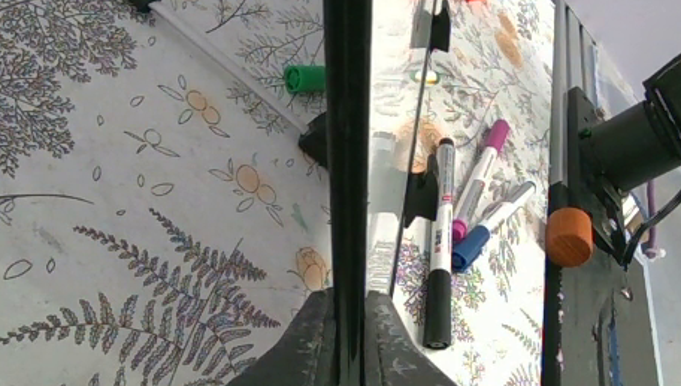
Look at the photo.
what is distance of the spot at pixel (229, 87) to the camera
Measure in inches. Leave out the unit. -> 10.8
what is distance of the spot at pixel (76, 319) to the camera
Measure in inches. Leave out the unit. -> 7.1
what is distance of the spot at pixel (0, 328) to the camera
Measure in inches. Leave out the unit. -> 6.5
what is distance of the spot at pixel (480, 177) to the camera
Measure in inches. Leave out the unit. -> 15.4
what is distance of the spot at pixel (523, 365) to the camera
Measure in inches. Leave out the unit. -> 13.2
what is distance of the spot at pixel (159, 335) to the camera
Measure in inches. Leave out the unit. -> 7.7
